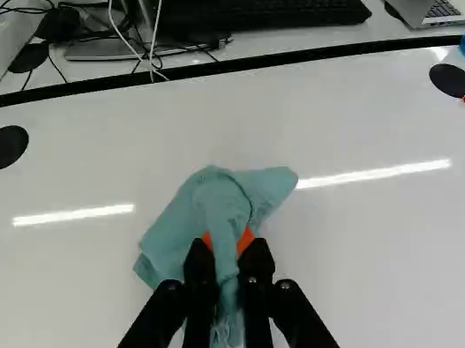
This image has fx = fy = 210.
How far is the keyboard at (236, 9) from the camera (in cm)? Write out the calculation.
True size ~ 41.9 cm
Endpoints: (161, 14), (363, 3)
Size in pixels = sqrt((363 - 161)**2 + (14 - 3)**2) = 202 px
Distance = focal length * true size / size in pixels = 210 * 41.9 / 202 = 43.6 cm
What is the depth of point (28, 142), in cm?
35.8
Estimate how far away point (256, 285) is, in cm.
12.5
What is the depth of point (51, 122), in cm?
37.2
